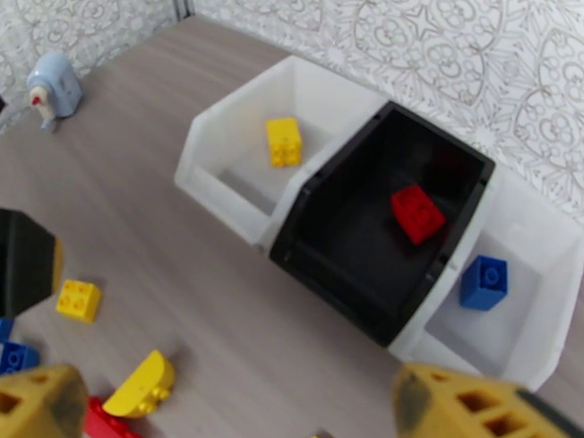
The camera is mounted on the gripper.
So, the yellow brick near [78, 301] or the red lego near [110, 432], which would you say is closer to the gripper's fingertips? The red lego.
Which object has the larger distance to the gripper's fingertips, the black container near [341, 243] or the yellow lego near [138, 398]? The black container.
